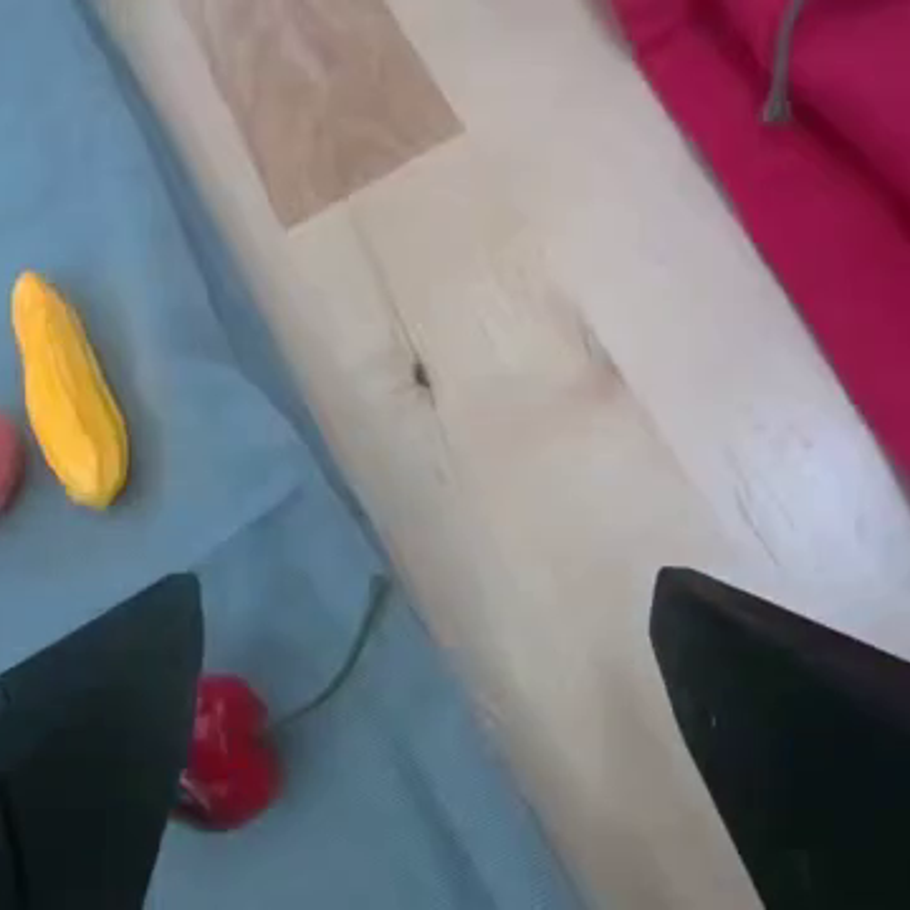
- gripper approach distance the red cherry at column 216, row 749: 0.011 meters
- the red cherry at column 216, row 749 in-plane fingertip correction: 0.032 meters left, then 0.034 meters down
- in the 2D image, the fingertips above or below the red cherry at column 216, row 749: above
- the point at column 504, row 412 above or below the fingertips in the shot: above
